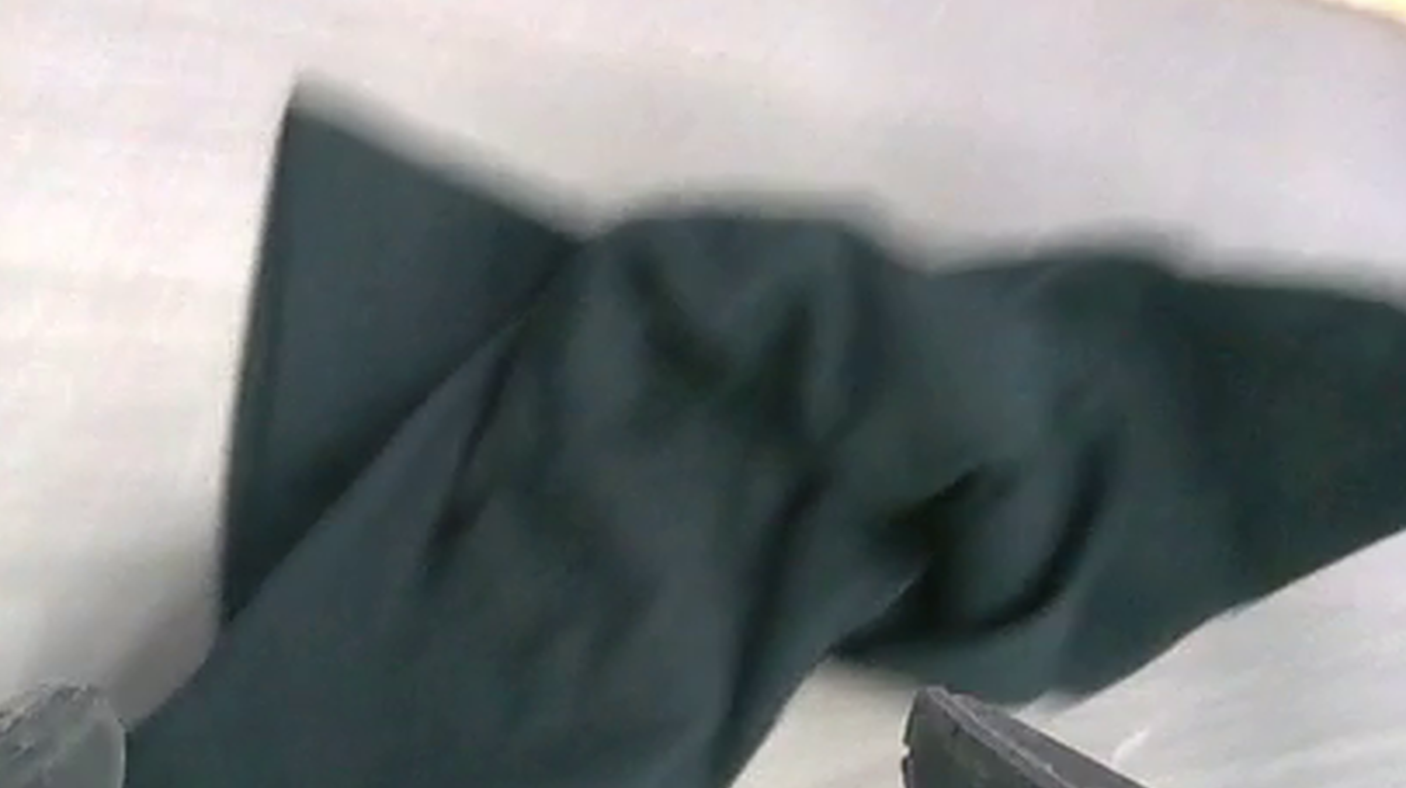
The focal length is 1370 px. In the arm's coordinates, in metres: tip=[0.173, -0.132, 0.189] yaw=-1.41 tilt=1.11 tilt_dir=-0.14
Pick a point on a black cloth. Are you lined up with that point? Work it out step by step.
Black cloth: at (574, 491)
Spot straight below the gripper: (94, 748)
Error right in the picture ≈ 0.110 m
Error up in the picture ≈ 0.064 m
Picture right, in the arm's axes = (cos(yaw), sin(yaw)) = (cos(-1.41), sin(-1.41)) = (0.160, -0.987)
Picture up, in the arm's axes = (-sin(yaw), cos(yaw)) = (0.987, 0.160)
Move = error right × picture right + error up × picture up = 0.110 × (0.160, -0.987) + 0.064 × (0.987, 0.160) = (0.081, -0.098) m
Target = tip + move = (0.173, -0.132) + (0.081, -0.098) = (0.254, -0.230) m
Length of the move = √(0.081² + (-0.098)²) = 0.127 m
Lined up (within 0.02 m)? 0.127 ≥ 0.02, so no
